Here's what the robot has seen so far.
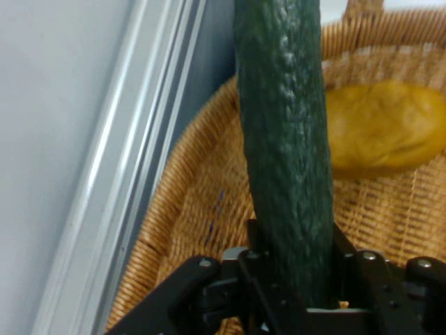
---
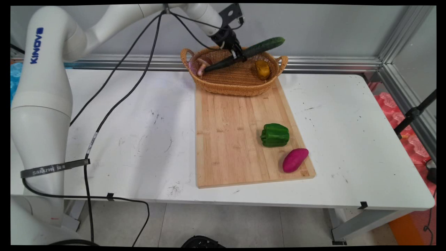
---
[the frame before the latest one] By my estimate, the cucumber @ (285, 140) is 14.1 centimeters from the camera.
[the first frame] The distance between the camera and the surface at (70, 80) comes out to 38.4 centimeters.
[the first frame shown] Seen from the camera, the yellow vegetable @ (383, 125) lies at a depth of 22.9 centimeters.
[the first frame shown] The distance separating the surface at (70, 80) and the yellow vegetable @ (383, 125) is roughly 27.9 centimeters.
